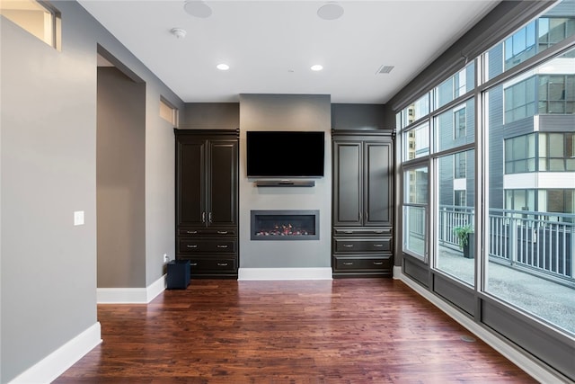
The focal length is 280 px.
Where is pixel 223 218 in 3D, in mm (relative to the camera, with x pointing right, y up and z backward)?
(-1066, -447, -4629)

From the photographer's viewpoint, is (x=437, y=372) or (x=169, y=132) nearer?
(x=437, y=372)

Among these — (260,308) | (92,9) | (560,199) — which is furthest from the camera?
(260,308)

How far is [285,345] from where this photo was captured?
101 inches

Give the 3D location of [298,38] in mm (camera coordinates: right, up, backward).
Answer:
(118, 1613, -2928)

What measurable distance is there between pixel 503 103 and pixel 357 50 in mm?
1567

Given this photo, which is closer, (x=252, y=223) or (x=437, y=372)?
(x=437, y=372)

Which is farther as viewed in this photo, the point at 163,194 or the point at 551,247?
the point at 163,194

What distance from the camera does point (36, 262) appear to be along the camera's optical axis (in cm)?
200

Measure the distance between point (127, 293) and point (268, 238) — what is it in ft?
6.90

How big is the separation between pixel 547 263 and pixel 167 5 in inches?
148

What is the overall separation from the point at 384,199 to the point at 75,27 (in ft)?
14.7

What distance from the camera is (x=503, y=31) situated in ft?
7.79

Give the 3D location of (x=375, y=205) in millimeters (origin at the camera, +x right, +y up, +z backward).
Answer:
(1490, -229, -4742)

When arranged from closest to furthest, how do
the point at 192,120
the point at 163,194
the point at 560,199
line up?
the point at 560,199
the point at 163,194
the point at 192,120

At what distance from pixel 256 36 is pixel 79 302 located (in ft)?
9.87

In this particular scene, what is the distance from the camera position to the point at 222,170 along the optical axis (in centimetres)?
463

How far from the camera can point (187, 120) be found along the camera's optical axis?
16.6 feet

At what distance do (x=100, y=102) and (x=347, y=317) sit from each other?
4050 mm

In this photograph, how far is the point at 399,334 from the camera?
2.79 metres

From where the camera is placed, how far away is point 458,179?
10.5ft

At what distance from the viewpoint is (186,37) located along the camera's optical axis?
2.92m

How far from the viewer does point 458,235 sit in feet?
10.7
